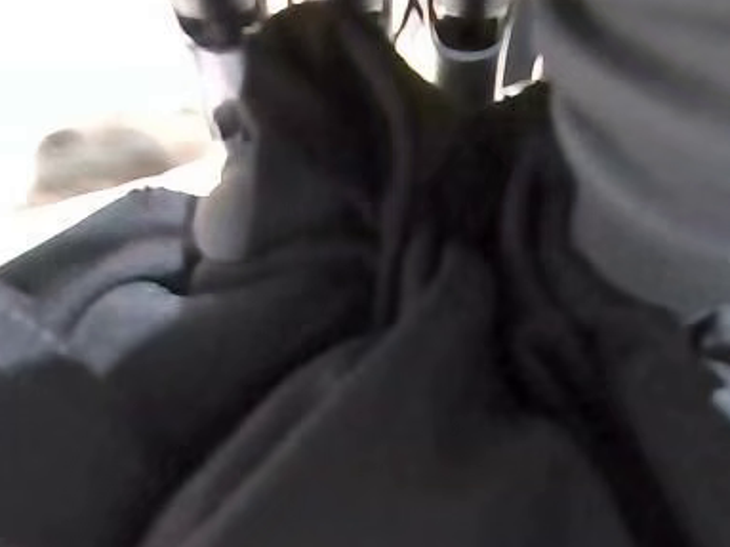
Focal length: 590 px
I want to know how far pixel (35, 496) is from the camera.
7.1 cm
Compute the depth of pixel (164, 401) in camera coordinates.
8.1 cm
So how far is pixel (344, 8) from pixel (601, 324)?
6.2 cm
